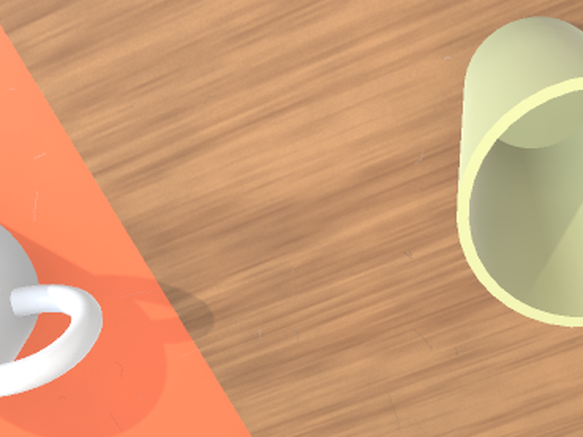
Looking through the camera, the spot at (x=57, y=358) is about 304 millimetres away.
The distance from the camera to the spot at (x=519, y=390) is 374 millimetres.
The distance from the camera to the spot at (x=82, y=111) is 339 millimetres.
